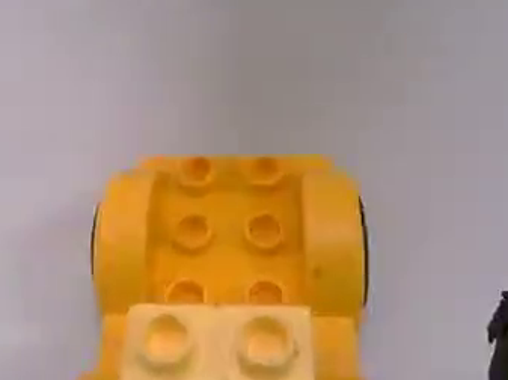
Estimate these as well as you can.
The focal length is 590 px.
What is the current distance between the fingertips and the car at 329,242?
roughly 3.7 centimeters
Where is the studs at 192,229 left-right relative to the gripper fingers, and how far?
I'd say 0.3 centimeters left.
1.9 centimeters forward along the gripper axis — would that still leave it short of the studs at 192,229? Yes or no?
Yes.
